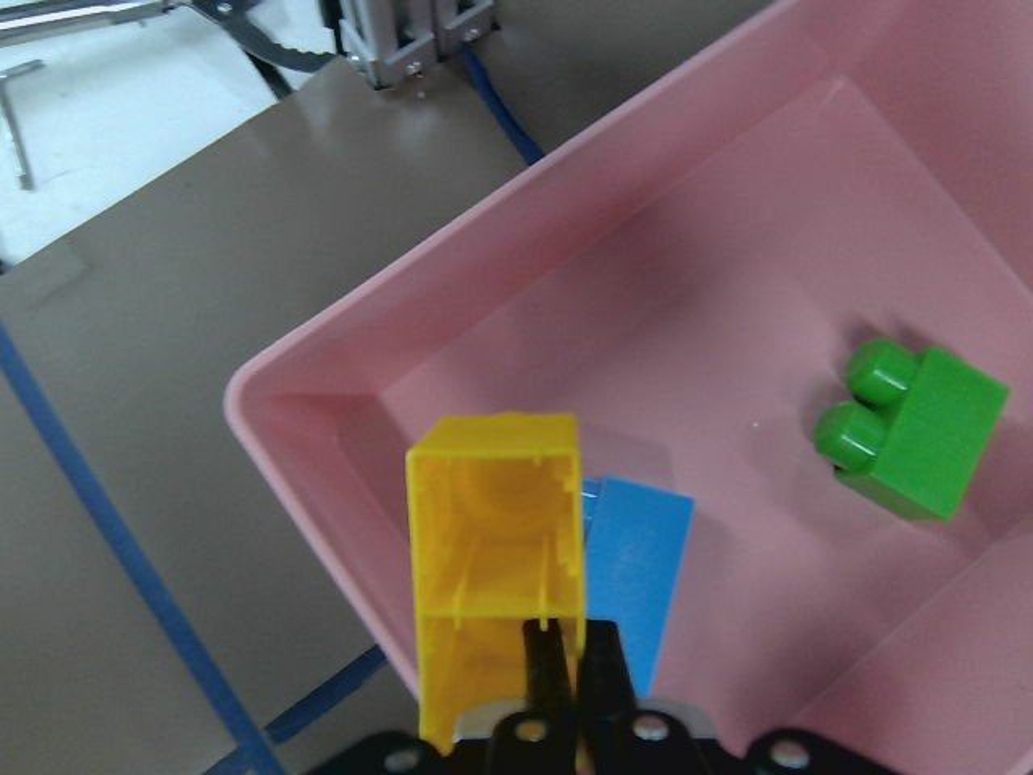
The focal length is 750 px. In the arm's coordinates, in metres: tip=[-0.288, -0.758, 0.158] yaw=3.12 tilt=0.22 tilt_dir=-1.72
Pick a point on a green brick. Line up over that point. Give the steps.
Green brick: at (906, 443)
Where the gripper would land: (578, 658)
Gap right in the picture ≈ 0.140 m
Gap up in the picture ≈ 0.049 m
Picture right, in the arm's axes = (cos(yaw), sin(yaw)) = (cos(3.12), sin(3.12)) = (-1.000, 0.022)
Picture up, in the arm's axes = (-sin(yaw), cos(yaw)) = (-0.022, -1.000)
Move = gap right · picture right + gap up · picture up = 0.140 · (-1.000, 0.022) + 0.049 · (-0.022, -1.000) = (-0.141, -0.046) m
Target = tip + move = (-0.288, -0.758) + (-0.141, -0.046) = (-0.429, -0.804) m
Length of the move = √((-0.141)² + (-0.046)²) = 0.148 m
Lined up already (within 0.02 m)? 0.148 ≥ 0.02, so no
